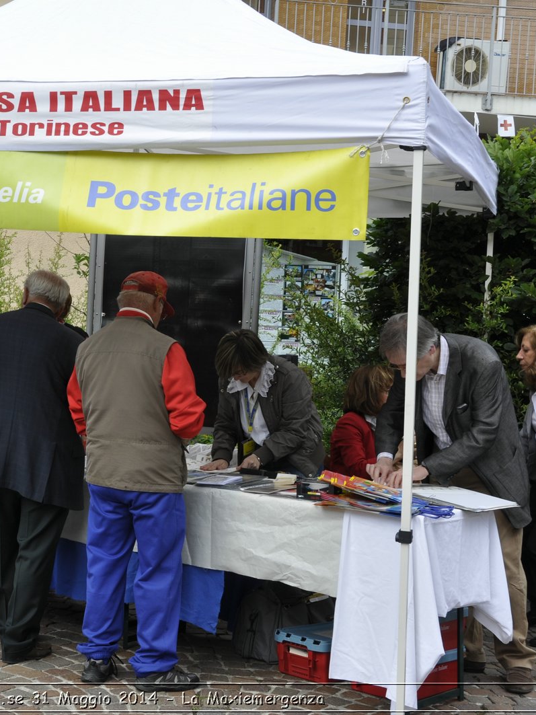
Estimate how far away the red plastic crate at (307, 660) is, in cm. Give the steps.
Endpoints: (277, 655), (329, 669)
Actual span ≈ 23.6 cm
Span in pixels = √((329 - 277)² + (669 - 655)²) = 54 px
Focal length ≈ 980 px
Depth = focal length × actual span / span in pixels = 980 × 23.6 / 54 = 428.3 cm
